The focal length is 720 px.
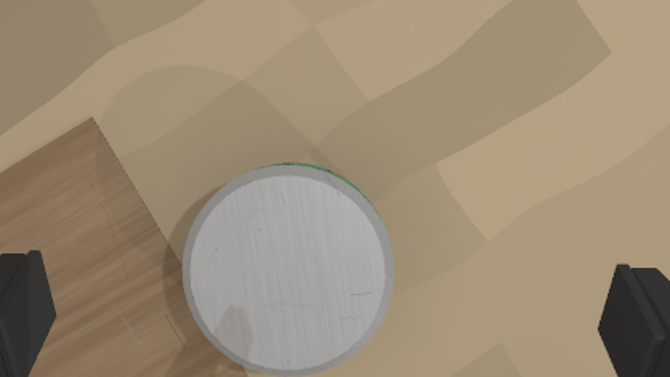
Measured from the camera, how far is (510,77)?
31.1 centimetres

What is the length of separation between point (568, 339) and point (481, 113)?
10.6 cm

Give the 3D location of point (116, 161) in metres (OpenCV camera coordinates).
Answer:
(-0.097, -0.012, 0.313)

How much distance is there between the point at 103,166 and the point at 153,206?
0.028m

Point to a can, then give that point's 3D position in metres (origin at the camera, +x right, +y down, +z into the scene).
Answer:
[289, 270], at (-0.018, 0.032, 0.282)

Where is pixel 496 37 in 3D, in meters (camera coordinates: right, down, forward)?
(0.070, -0.065, 0.310)

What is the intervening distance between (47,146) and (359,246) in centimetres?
14.7

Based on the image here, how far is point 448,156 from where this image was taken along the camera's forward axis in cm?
31.4

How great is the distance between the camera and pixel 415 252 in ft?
1.039

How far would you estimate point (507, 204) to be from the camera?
1.034 ft

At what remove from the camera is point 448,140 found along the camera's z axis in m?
0.313

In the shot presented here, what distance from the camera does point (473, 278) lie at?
0.317 metres

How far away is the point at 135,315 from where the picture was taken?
31.8 cm

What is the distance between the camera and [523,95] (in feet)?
1.023
